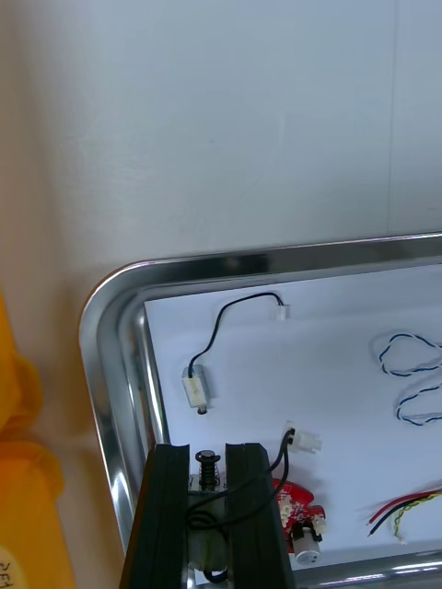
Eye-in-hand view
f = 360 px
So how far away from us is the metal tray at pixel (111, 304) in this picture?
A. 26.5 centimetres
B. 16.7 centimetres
B.
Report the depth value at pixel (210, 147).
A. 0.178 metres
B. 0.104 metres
A.
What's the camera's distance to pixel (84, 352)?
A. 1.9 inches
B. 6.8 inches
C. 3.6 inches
B.
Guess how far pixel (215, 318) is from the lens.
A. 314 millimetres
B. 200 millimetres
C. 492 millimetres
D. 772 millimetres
B.
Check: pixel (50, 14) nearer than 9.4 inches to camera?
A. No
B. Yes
B.
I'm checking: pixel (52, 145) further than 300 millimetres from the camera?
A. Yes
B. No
B.
